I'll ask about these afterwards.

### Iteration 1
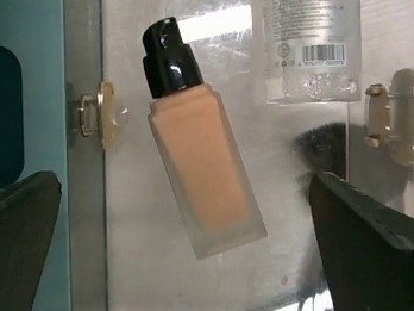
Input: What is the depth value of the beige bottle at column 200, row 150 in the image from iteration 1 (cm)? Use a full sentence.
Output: The beige bottle at column 200, row 150 in the image from iteration 1 is at a depth of 19.4 cm.

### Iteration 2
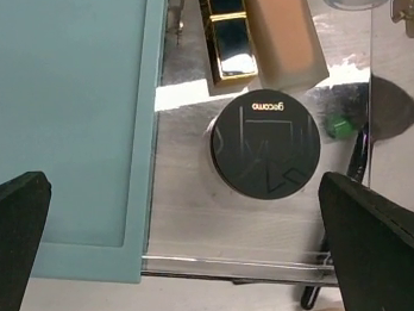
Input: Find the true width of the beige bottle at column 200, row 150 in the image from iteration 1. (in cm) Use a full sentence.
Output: The real width of the beige bottle at column 200, row 150 in the image from iteration 1 is roughly 3.2 cm.
